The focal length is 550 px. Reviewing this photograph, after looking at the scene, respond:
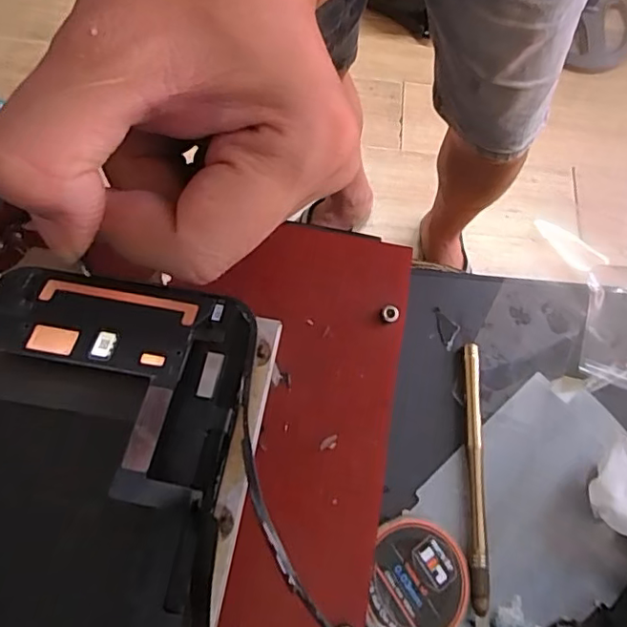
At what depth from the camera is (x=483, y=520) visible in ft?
0.86

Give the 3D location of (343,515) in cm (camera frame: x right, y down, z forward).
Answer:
(1.1, 6.4, 19.4)

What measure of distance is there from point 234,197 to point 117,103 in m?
0.04

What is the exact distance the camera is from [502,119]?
1.874 ft

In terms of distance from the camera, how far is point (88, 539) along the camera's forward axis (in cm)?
13.9

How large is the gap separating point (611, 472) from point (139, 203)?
21.7cm

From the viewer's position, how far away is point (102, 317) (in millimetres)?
148

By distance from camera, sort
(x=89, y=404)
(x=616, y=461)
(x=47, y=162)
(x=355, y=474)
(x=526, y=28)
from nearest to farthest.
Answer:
(x=47, y=162) → (x=89, y=404) → (x=355, y=474) → (x=616, y=461) → (x=526, y=28)

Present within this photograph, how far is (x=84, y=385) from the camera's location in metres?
0.14

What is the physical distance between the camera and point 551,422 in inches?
10.66

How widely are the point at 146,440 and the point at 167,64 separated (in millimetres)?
89

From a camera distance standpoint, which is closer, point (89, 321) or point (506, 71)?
point (89, 321)

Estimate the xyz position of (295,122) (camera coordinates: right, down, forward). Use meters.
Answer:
(-0.005, -0.050, 0.138)

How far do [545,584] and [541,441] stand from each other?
59mm

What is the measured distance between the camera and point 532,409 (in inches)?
10.82

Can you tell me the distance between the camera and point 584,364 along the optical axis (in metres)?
0.28

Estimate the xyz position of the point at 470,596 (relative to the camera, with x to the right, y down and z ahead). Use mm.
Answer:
(69, 118, 256)

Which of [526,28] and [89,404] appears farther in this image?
[526,28]

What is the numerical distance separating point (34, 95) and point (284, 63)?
5.9 centimetres

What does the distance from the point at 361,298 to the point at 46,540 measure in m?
0.12

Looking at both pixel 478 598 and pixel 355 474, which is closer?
pixel 355 474

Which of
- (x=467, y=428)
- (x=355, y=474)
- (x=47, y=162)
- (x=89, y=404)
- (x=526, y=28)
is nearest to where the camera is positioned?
(x=47, y=162)

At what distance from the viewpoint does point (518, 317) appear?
0.29m
